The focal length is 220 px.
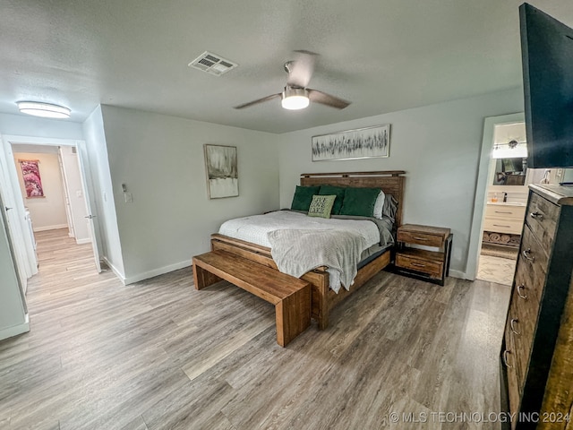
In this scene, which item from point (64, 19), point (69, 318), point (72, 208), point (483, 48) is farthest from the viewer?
point (72, 208)

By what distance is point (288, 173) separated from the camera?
16.5 feet

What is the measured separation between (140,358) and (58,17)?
2.40 meters

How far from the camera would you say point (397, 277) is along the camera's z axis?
3.20 m

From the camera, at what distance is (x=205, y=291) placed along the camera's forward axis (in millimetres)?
2936

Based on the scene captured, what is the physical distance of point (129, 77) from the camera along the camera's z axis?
6.79ft

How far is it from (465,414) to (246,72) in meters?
2.97

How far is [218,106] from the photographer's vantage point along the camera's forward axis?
294 centimetres

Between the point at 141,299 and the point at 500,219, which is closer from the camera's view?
the point at 141,299

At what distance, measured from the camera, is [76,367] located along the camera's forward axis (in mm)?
1780

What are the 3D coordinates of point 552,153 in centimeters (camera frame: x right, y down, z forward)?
(118, -27, 99)

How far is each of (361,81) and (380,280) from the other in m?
2.49

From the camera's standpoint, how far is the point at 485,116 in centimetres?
273

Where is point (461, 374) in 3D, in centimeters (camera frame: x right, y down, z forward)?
(128, 117, 163)

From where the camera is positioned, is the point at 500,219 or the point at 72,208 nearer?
the point at 500,219

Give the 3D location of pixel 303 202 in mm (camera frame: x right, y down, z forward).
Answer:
(332, -247, 4227)

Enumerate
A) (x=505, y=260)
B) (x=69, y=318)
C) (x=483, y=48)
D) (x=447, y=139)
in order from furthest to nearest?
(x=505, y=260) → (x=447, y=139) → (x=69, y=318) → (x=483, y=48)

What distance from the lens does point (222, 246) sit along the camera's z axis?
3303 mm

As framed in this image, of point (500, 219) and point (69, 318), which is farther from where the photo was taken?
point (500, 219)

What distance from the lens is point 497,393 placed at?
1482mm

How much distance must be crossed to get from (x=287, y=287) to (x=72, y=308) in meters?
2.59

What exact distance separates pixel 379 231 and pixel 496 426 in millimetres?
2028

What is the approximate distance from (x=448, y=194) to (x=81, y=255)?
6.57m
